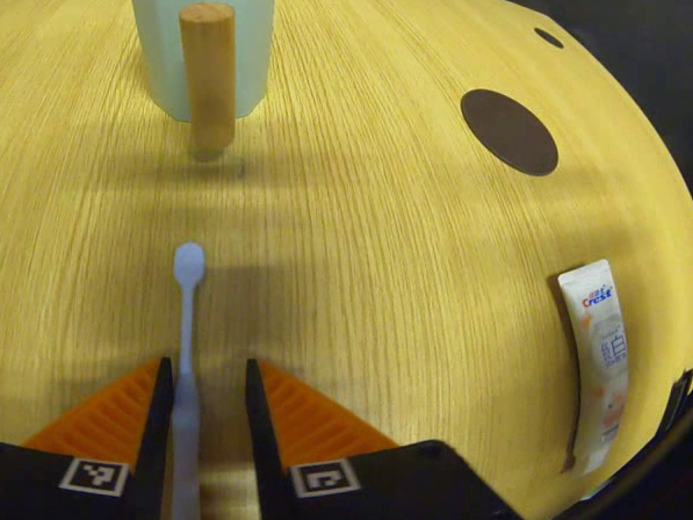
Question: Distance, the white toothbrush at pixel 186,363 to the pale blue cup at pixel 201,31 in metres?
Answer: 0.153

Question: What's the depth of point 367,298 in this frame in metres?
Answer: 0.177

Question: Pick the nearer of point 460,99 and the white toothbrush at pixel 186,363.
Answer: white toothbrush at pixel 186,363

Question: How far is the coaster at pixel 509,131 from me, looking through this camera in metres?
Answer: 0.260

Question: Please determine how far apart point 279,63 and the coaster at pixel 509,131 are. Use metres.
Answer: 0.188

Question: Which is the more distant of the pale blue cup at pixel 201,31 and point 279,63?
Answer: point 279,63

